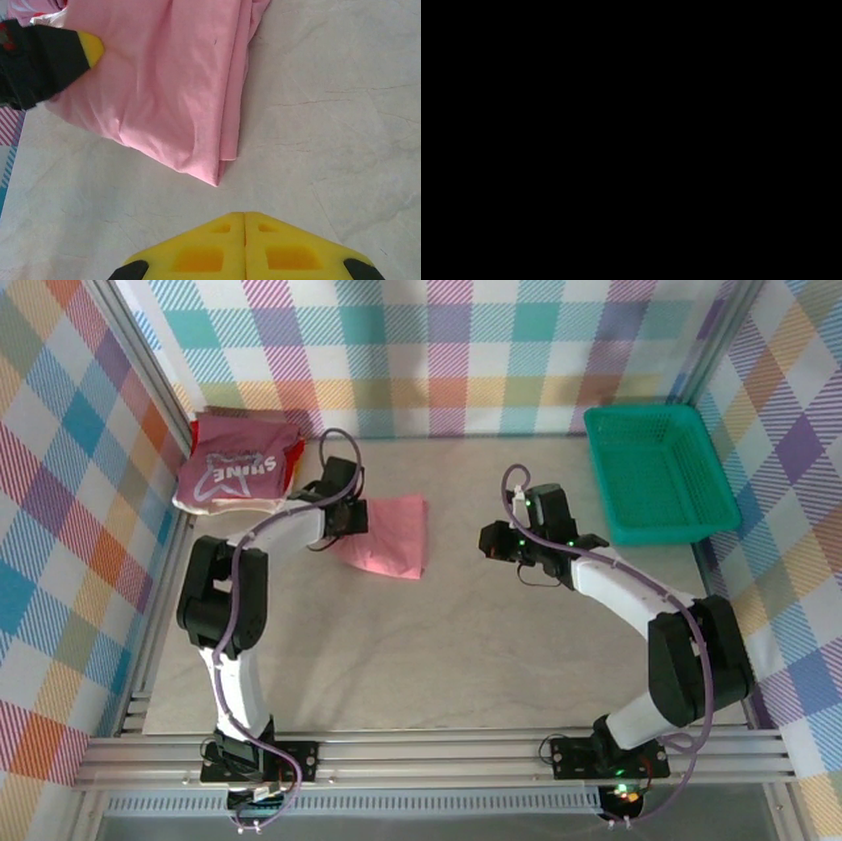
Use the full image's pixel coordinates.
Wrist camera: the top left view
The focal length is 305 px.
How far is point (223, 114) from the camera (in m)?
0.257
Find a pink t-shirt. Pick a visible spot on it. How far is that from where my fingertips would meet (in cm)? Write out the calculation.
Where the fingertips would meet: pixel (245, 228), depth ≈ 9.3 cm
Pink t-shirt: pixel (167, 82), depth ≈ 29.0 cm
Ahead = object depth - fingertip depth = 29.0 - 9.3 = 19.7 cm
Right of the fingertips ≈ -7.1 cm
Down from the fingertips ≈ -6.5 cm
Straight-line distance = √(ahead² + right² + down²) = √(19.7² + (-7.1)² + (-6.5)²) = 21.9 cm
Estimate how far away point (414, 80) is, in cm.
18.9
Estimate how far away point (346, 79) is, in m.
0.216
